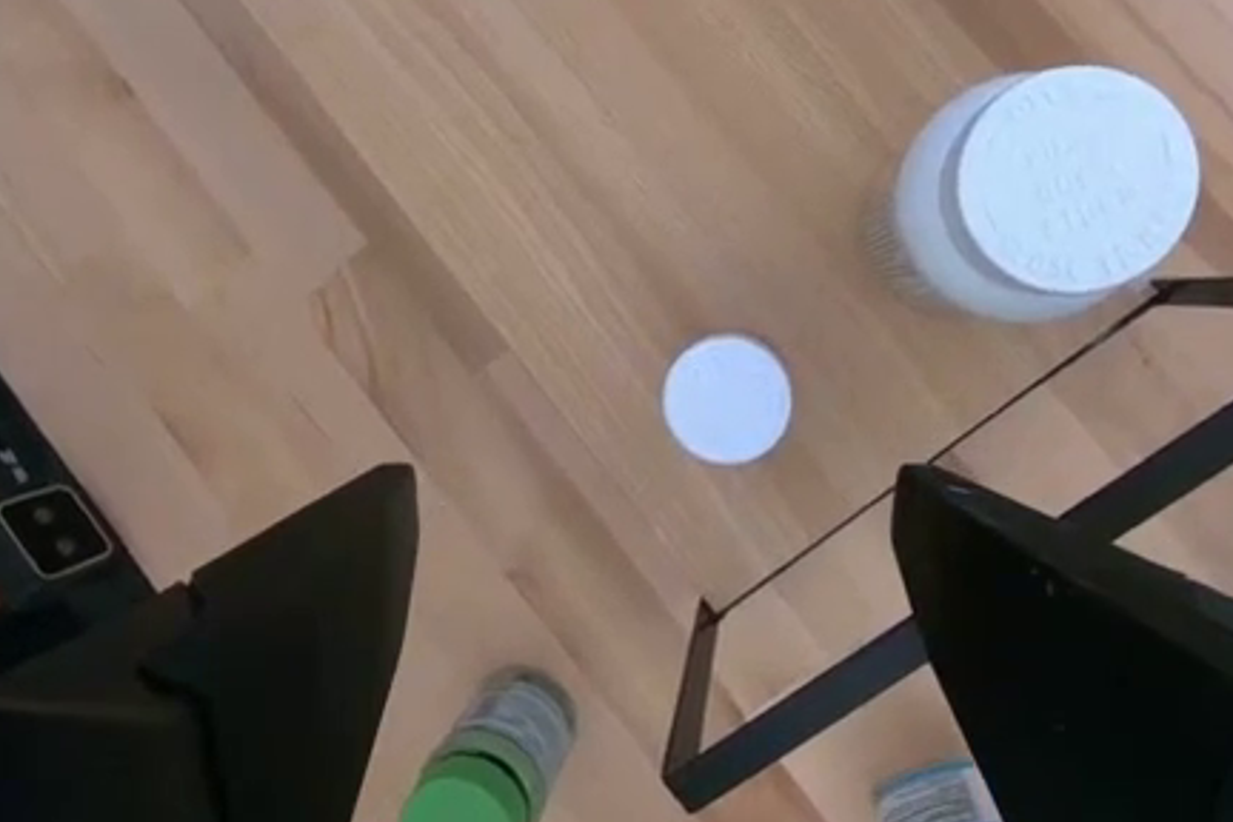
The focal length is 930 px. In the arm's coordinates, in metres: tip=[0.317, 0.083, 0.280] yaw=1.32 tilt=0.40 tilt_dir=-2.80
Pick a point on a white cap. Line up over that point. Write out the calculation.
White cap: at (729, 401)
Where the gripper would land: (749, 391)
Gap right in the image ≈ -0.006 m
Gap up in the image ≈ -0.002 m
Image right, in the arm's axes = (cos(yaw), sin(yaw)) = (cos(1.32), sin(1.32)) = (0.248, 0.969)
Image up, in the arm's axes = (-sin(yaw), cos(yaw)) = (-0.969, 0.248)
Move = gap right × image right + gap up × image up = -0.006 × (0.248, 0.969) + (-0.002) × (-0.969, 0.248) = (0.000, -0.006) m
Target = tip + move = (0.317, 0.083) + (0.000, -0.006) = (0.317, 0.077) m
Distance to move = √(0.000² + (-0.006)²) = 0.006 m
Lined up already (within 0.02 m)? 0.006 < 0.02, so yes
